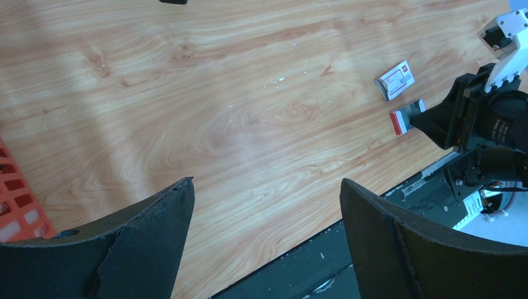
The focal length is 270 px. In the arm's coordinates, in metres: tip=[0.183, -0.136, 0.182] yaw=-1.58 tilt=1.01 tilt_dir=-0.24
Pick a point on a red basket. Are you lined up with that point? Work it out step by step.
Red basket: pixel (24, 221)
Spot straight below the gripper: (212, 177)
Offset right in the picture ≈ -0.152 m
Offset up in the picture ≈ -0.034 m
Picture right, in the arm's axes = (cos(yaw), sin(yaw)) = (cos(-1.58), sin(-1.58)) = (-0.009, -1.000)
Picture up, in the arm's axes = (-sin(yaw), cos(yaw)) = (1.000, -0.009)
Move = offset right * picture right + offset up * picture up = -0.152 * (-0.009, -1.000) + (-0.034) * (1.000, -0.009) = (-0.033, 0.152) m
New position = tip + move = (0.183, -0.136) + (-0.033, 0.152) = (0.150, 0.016) m
Distance to move = sqrt((-0.033)^2 + 0.152^2) = 0.156 m
Lined up (within 0.02 m)? 0.156 >= 0.02, so no
